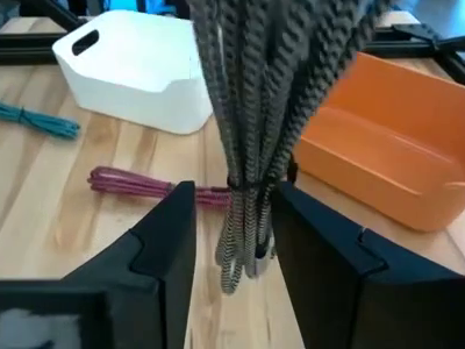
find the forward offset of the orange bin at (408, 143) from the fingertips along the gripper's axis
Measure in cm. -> 29.7 cm along the approach axis.
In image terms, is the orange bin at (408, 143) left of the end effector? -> No.
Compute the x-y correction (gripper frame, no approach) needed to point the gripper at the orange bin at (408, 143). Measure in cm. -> It's 21.6 cm to the right and 9.8 cm down.
